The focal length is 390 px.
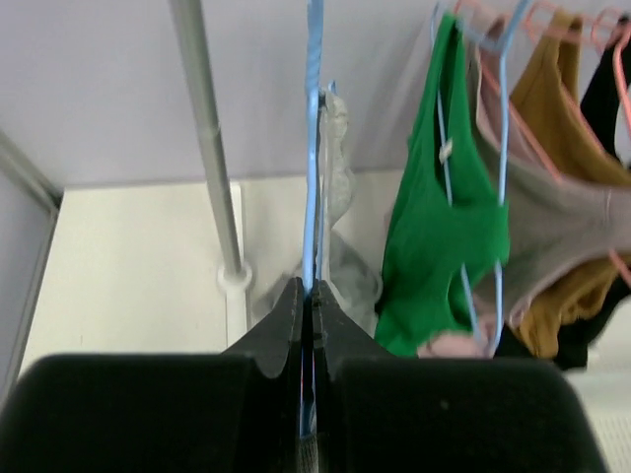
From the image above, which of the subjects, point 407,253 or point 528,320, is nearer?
point 407,253

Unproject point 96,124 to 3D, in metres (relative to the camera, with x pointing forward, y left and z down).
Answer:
(0.576, 0.334, -0.175)

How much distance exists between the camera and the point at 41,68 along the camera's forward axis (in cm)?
48.7

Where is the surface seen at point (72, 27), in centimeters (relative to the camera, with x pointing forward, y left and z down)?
(44.6, 28.7, -25.0)

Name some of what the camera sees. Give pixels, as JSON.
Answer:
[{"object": "blue hanger", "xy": [314, 148]}]

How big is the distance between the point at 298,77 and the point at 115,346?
0.477m

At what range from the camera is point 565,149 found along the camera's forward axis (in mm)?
426

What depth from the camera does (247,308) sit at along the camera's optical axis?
59.5 centimetres

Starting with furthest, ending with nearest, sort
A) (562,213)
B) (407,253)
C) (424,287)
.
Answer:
1. (407,253)
2. (424,287)
3. (562,213)

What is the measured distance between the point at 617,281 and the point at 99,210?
0.774 m

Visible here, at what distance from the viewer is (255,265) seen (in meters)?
0.644

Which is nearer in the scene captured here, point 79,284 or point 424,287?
point 424,287

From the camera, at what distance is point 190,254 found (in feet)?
2.124

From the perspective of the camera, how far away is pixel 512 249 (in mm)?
458

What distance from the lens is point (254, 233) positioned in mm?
675

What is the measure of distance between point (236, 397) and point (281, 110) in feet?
1.972

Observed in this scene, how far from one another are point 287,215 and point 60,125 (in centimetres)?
37.6

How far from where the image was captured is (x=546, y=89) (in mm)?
441
